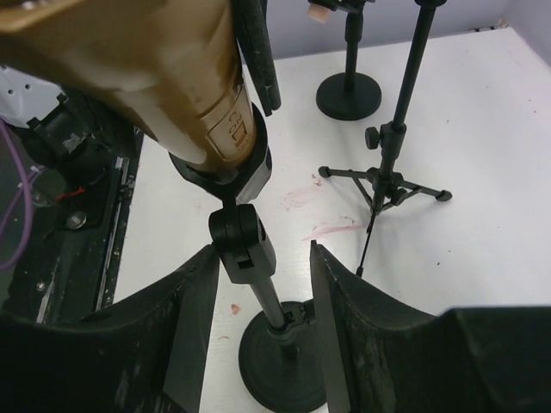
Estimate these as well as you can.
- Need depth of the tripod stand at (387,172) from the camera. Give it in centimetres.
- The tripod stand at (387,172) sits about 36.9 cm away.
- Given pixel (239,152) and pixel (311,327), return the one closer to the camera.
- Pixel (239,152) is in front.
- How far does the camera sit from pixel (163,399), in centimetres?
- Around 7.8 cm.
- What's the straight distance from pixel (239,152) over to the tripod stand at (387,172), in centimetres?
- Roughly 28.0 cm in a straight line.
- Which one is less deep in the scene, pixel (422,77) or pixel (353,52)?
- pixel (353,52)
